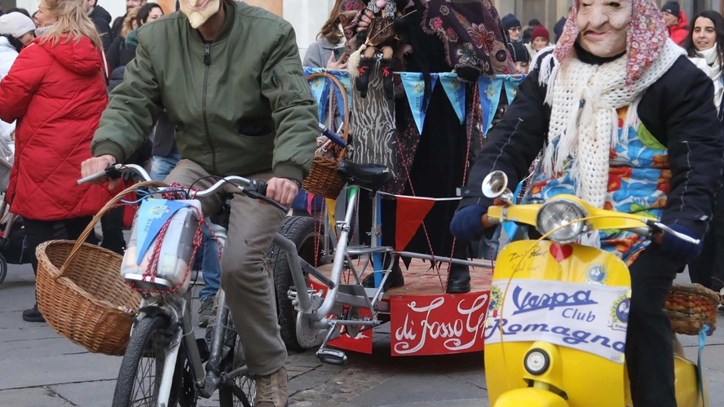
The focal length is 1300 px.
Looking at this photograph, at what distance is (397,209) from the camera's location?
6760 millimetres

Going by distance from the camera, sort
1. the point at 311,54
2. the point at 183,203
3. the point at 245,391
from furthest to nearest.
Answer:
the point at 311,54 > the point at 245,391 > the point at 183,203

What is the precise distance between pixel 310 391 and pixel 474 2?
2.21 metres

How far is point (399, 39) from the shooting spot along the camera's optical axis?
6.66 metres

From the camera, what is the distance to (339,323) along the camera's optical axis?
6.08 metres

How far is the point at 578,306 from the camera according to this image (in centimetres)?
363

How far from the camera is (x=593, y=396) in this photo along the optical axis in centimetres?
360

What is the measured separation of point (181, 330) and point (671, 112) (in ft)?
5.79

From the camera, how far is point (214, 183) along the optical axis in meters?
4.98

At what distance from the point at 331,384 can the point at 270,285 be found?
1.41m

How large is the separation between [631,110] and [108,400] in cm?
287

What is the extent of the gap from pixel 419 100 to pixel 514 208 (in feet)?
9.92

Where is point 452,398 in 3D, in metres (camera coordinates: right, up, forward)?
(0.41, -0.88, 5.88)

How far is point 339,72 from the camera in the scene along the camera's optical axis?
22.1ft

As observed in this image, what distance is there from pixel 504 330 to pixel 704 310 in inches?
32.9

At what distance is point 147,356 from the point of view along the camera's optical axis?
168 inches

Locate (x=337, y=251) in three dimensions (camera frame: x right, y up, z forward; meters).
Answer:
(-0.11, -0.22, 6.00)

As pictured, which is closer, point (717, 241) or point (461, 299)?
point (461, 299)

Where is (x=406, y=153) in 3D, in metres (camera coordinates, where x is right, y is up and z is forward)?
(0.23, 0.26, 6.77)

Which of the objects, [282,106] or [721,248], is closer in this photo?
[282,106]

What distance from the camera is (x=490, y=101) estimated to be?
22.0 ft

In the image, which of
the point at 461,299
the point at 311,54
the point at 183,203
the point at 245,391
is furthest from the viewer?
the point at 311,54

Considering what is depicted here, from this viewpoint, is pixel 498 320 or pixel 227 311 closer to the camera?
pixel 498 320
